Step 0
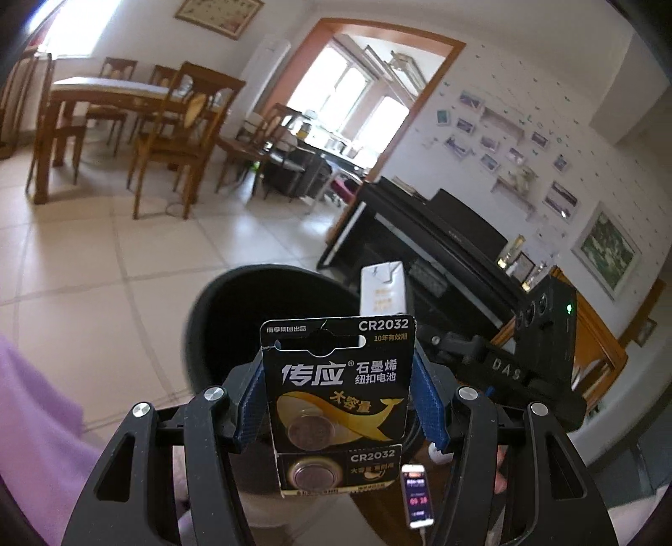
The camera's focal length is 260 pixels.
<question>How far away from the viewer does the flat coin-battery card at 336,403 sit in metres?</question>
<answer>0.10 m</answer>
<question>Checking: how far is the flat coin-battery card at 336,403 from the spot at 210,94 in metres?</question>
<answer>1.57 m</answer>
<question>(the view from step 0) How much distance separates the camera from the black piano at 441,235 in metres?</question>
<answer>1.48 m</answer>
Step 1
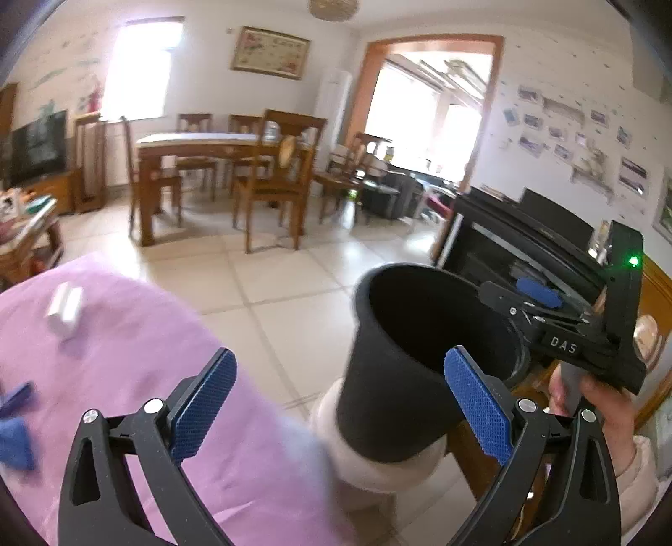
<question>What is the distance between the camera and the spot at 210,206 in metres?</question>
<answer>2.32 m</answer>
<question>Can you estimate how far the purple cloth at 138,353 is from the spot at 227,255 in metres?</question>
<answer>1.61 m</answer>
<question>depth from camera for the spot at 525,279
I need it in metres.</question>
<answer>0.23 m</answer>
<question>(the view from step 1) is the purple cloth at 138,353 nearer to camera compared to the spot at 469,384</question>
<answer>no</answer>
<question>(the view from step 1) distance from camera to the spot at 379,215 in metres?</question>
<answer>3.01 m</answer>
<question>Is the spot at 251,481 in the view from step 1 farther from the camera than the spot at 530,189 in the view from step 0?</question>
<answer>no</answer>
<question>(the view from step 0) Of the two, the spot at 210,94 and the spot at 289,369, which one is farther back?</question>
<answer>the spot at 210,94</answer>
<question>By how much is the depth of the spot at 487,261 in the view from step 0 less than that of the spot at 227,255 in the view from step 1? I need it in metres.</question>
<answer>0.26 m</answer>
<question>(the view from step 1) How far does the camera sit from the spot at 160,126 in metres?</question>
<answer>2.09 m</answer>
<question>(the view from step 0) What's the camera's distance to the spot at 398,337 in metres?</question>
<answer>0.10 m</answer>
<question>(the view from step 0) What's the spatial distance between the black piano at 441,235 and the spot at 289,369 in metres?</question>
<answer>1.56 m</answer>
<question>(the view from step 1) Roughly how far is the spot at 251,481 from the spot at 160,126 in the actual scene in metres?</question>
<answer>3.41 m</answer>
